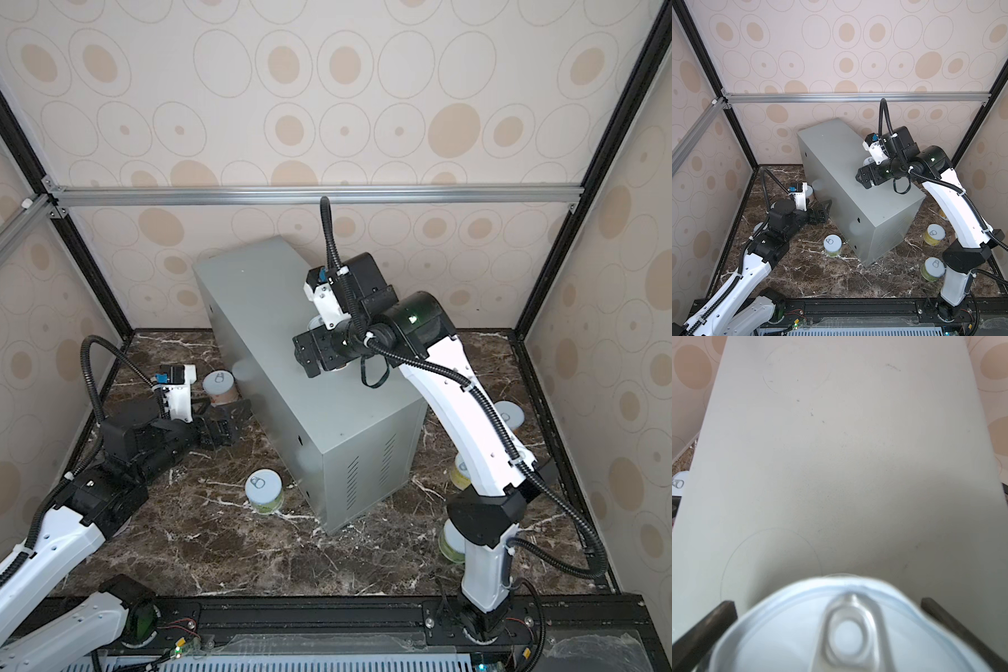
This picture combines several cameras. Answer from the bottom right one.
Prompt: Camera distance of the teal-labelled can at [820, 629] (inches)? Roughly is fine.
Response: Around 3in

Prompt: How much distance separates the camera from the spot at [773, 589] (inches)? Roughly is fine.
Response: Around 4in

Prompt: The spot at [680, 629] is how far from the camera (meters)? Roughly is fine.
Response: Around 0.10m

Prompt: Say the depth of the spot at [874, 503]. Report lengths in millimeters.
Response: Around 122mm

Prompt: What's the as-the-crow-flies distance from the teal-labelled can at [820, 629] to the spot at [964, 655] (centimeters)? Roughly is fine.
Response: Around 6cm

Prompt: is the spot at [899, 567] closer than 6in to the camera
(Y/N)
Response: Y

